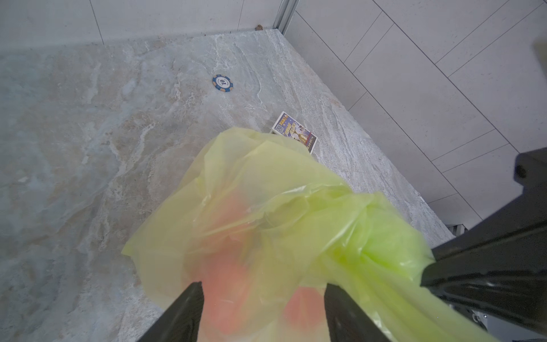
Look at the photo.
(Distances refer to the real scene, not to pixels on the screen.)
From point (175, 177) to point (95, 63) it is 204 millimeters.
Taking depth into account, point (193, 32) and point (156, 122) are 244 millimeters apart.
Ranking point (402, 58) and point (344, 50) by depth, the farther comes out as point (344, 50).
The camera sees point (156, 122) at a depth of 277 millimeters.
In camera coordinates, point (302, 23) has a depth of 531 millimeters.
The depth of point (193, 32) exceeds that of point (95, 63) by 121 millimeters.
